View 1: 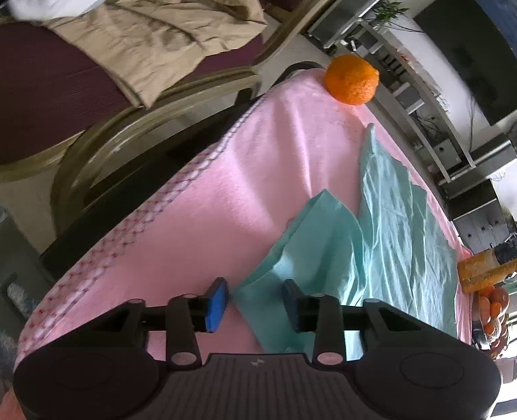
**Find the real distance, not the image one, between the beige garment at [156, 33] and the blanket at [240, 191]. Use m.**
about 0.147 metres

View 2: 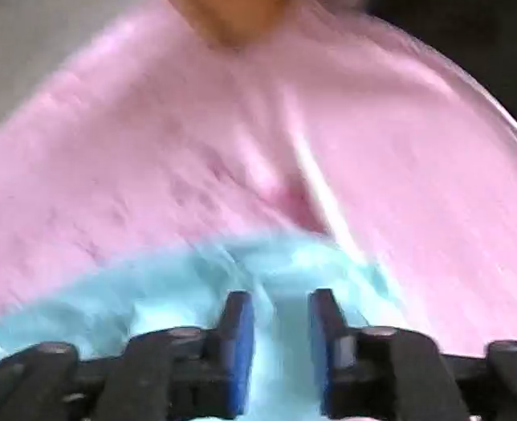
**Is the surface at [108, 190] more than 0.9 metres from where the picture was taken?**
nope

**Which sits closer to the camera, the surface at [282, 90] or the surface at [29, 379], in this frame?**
the surface at [29, 379]

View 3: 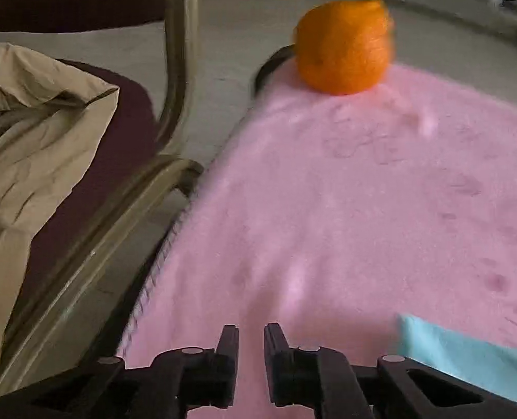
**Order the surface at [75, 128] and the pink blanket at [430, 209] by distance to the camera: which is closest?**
the surface at [75, 128]

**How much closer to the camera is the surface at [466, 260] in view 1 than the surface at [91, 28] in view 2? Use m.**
1.041 metres

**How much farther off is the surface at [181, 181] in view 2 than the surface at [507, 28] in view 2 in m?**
about 0.089 metres

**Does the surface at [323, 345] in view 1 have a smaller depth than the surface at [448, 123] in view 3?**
yep

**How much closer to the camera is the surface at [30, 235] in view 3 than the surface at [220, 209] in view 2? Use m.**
0.197 metres

